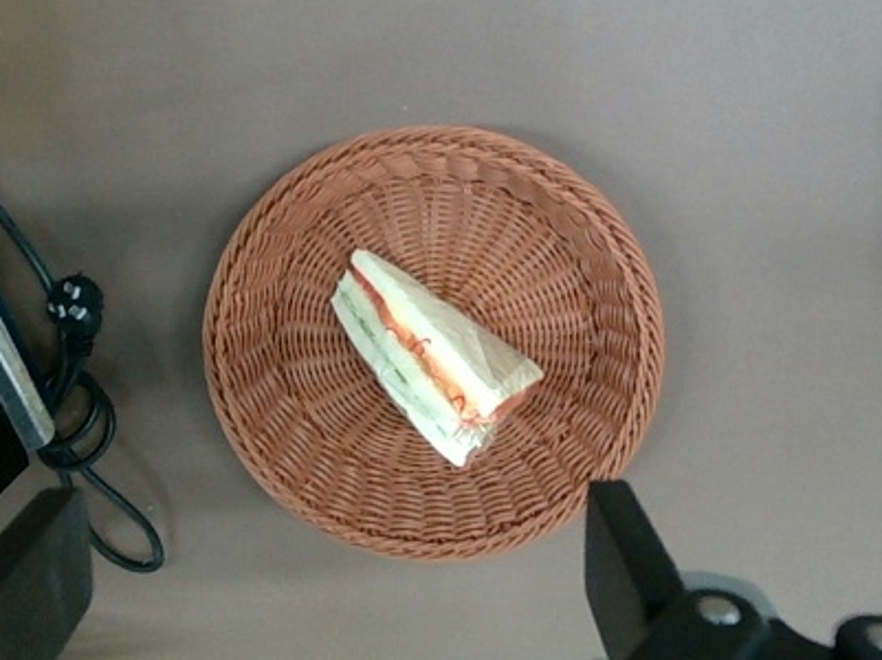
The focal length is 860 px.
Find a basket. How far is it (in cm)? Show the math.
Position in the image: (291, 414)
Edge pixels: (203, 354), (662, 332)
Size in pixels = √((662 − 203)² + (354 − 332)²) = 460 px
Actual size ≈ 29.1 cm
Depth = focal length × actual size / size in pixels = 860 × 29.1 / 460 = 54.4 cm
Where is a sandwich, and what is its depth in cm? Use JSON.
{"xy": [434, 355], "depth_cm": 49.6}
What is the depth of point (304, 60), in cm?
55.8
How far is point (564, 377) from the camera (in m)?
0.59
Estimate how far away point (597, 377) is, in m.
0.58
